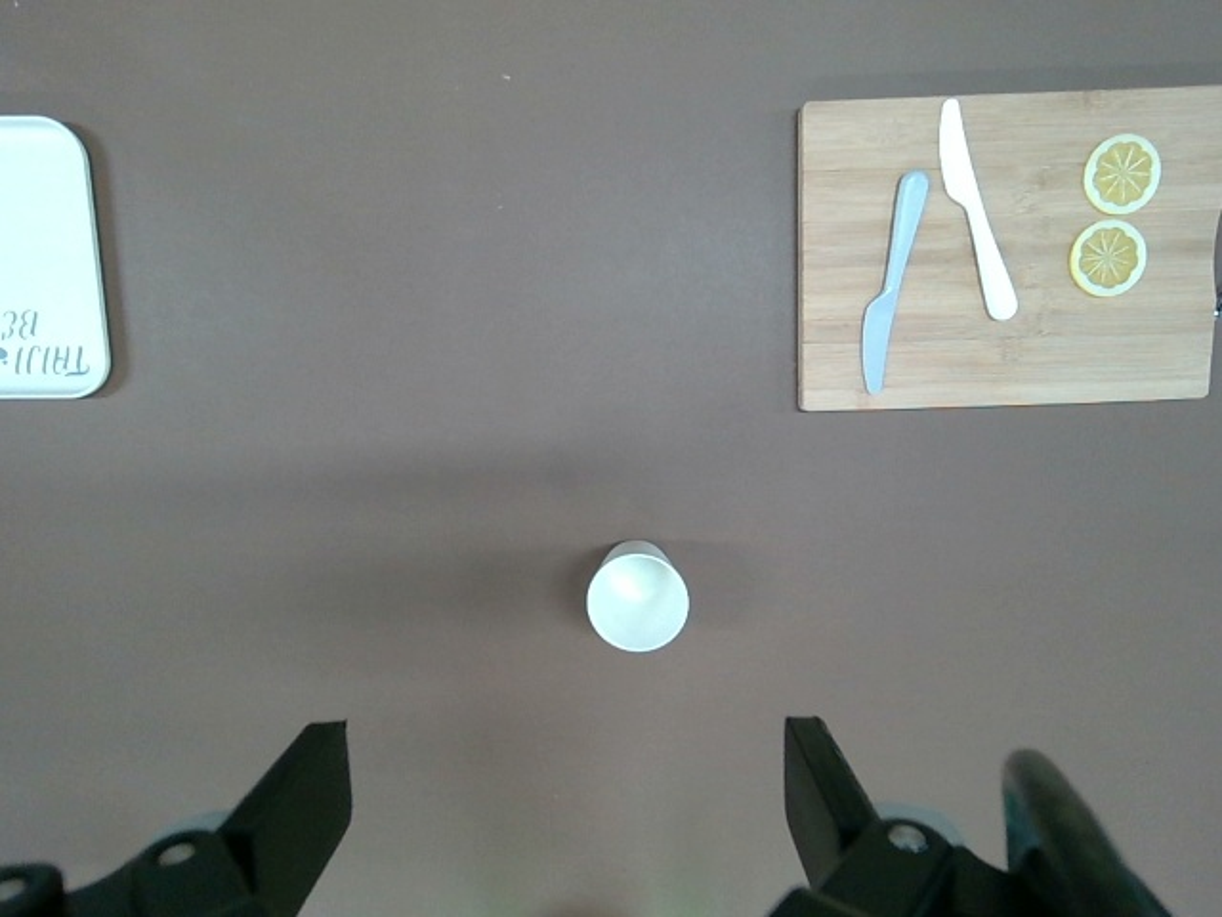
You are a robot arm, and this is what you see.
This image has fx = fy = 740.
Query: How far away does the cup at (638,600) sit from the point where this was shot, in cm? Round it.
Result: 58 centimetres
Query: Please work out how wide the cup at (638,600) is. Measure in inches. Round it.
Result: 3 inches
